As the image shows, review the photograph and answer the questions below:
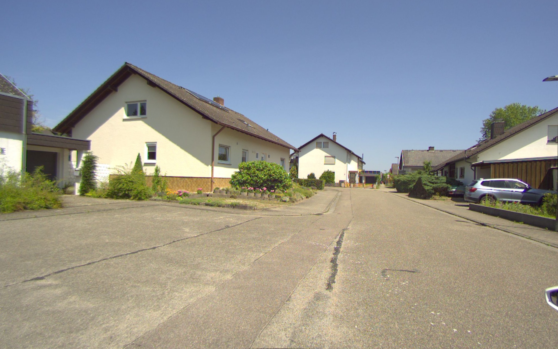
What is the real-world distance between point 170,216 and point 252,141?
1379cm

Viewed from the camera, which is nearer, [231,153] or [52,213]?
[52,213]

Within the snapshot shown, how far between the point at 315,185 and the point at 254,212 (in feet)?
58.1

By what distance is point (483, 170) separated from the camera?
22365 millimetres

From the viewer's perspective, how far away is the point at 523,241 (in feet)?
23.0

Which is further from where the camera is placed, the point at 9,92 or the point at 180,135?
the point at 180,135

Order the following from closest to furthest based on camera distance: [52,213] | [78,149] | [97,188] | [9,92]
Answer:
[52,213] < [9,92] < [97,188] < [78,149]

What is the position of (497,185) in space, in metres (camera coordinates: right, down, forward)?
(12.65, 0.50, 16.75)

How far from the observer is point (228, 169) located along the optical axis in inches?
746

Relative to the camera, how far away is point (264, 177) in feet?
55.0

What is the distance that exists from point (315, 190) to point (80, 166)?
18054mm

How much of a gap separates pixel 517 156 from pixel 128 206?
75.2 feet

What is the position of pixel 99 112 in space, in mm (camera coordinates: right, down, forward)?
(-12675, -4323, 19945)

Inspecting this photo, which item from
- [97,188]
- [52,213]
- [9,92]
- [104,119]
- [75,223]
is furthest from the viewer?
[104,119]

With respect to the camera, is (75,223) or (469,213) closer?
(75,223)

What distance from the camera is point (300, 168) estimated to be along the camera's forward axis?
55.5 meters

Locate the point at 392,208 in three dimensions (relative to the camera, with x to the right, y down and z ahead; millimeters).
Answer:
(5202, 1442, 13375)

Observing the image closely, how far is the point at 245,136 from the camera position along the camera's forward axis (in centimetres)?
2098

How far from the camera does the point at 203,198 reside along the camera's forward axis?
1328 cm

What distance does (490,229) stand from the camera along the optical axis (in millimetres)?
8741

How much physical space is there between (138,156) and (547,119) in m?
28.6

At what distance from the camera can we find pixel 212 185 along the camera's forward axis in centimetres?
1684

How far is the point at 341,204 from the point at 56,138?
49.0 feet
